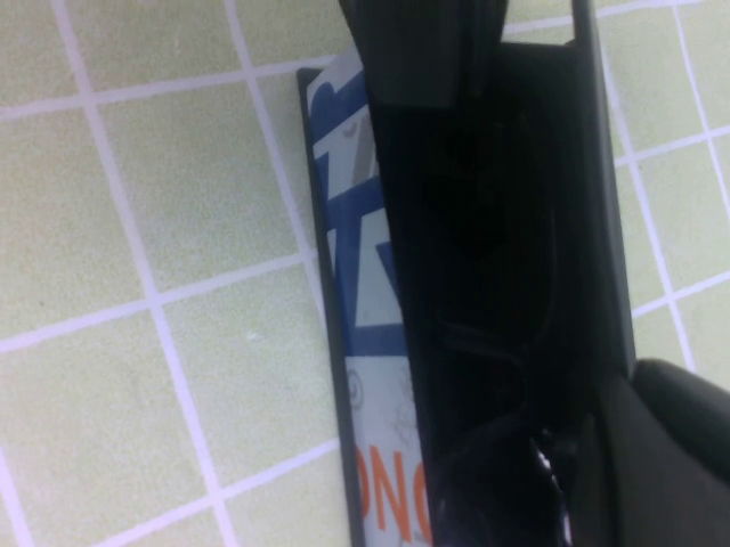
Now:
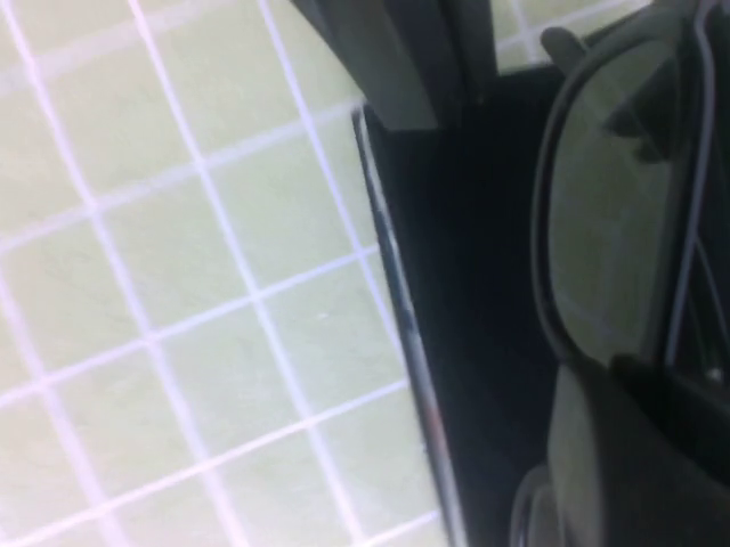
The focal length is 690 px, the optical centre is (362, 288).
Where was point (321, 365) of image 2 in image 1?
[243, 408]
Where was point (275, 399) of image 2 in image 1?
[170, 460]
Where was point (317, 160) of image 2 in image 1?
[260, 122]
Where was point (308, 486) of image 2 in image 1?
out of view
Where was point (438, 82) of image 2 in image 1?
moved
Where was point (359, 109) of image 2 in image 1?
[317, 70]
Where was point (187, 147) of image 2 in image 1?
[71, 65]
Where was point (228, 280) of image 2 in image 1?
[115, 273]
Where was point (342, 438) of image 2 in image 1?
[265, 518]
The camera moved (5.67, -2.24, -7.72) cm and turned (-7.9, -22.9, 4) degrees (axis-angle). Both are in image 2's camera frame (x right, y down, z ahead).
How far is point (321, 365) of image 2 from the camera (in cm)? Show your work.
Same point in image 1: (243, 408)
Lens distortion: small
Corrected for the turn = (243, 408) rotated by (7.9, 22.9, -4) degrees = (528, 310)
Disparity in x = 528 - 321 = 207 px
Pixels from centre = 528 - 362 = 166 px
Depth = (focal length × move right - pixels from centre × move ahead) / disparity = (690 × 5.67 - 166 × (-7.72)) / 207 = (3912.3 - (-1281.52)) / 207 = 5193.82 / 207 = 25.1 cm
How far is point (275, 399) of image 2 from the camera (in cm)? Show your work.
Same point in image 1: (170, 460)
Lens distortion: small
Corrected for the turn = (170, 460) rotated by (7.9, 22.9, -4) degrees = (461, 360)
Disparity in x = 461 - 275 = 186 px
Pixels from centre = 461 - 362 = 99 px
Depth = (focal length × move right - pixels from centre × move ahead) / disparity = (690 × 5.67 - 99 × (-7.72)) / 186 = (3912.3 - (-764.28)) / 186 = 4676.58 / 186 = 25.1 cm
